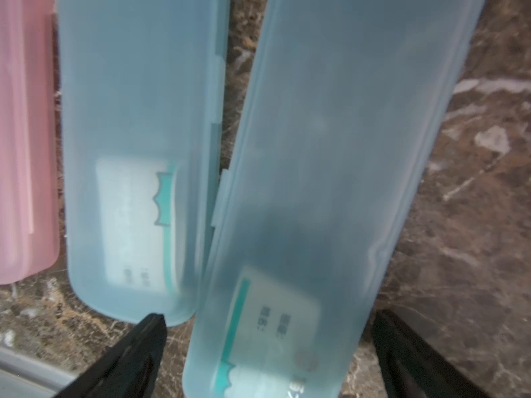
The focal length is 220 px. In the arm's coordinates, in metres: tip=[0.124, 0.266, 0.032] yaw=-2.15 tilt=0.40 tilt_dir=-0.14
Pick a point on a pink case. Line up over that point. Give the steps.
Pink case: at (3, 195)
Where the gripper would land: (268, 316)
Gap right in the picture ≈ -0.137 m
Gap up in the picture ≈ 0.049 m
Picture right, in the arm's axes = (cos(yaw), sin(yaw)) = (cos(-2.15), sin(-2.15)) = (-0.547, -0.837)
Picture up, in the arm's axes = (-sin(yaw), cos(yaw)) = (0.837, -0.547)
Move = gap right × picture right + gap up × picture up = -0.137 × (-0.547, -0.837) + 0.049 × (0.837, -0.547) = (0.116, 0.088) m
Target = tip + move = (0.124, 0.266) + (0.116, 0.088) = (0.240, 0.354) m
Length of the move = √(0.116² + 0.088²) = 0.146 m
Lined up before moving (within 0.02 m)? 0.146 ≥ 0.02, so no
